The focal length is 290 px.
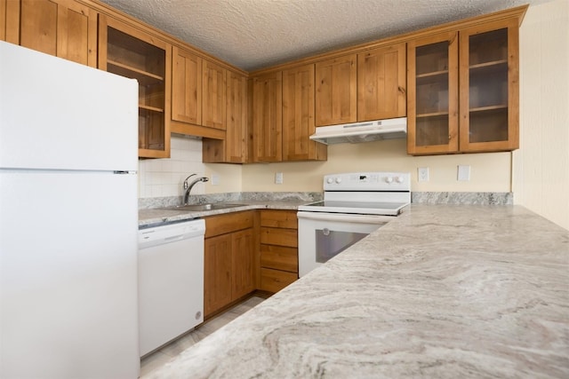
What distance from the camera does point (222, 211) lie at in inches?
89.5

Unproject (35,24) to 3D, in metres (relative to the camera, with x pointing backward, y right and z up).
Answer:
(-1.52, -1.30, 0.86)

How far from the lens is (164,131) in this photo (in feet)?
7.25

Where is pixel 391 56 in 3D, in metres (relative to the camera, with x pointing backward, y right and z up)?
(-2.34, 0.86, 1.07)

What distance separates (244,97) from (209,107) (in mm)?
556

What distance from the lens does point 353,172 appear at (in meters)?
2.74

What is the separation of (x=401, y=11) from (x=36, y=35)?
2.25 meters

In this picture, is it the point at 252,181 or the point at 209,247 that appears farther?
the point at 252,181

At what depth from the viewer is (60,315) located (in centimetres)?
122

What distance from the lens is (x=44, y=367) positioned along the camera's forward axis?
117 centimetres

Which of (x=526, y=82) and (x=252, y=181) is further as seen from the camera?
(x=252, y=181)

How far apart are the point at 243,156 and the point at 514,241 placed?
245 cm

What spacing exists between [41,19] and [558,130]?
3.28 meters

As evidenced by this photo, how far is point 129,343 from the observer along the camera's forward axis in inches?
58.1

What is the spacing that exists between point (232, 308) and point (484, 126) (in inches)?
94.9

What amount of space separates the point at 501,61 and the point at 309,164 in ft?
5.60

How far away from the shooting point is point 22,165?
111cm

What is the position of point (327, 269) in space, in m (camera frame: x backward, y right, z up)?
(-0.64, 0.10, -0.18)

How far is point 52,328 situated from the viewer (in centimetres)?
120

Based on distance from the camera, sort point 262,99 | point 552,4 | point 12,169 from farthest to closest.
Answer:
1. point 262,99
2. point 552,4
3. point 12,169

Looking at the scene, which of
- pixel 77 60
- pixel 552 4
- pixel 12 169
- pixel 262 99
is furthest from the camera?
pixel 262 99

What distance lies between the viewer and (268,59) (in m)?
2.89

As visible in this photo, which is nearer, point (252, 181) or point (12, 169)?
point (12, 169)
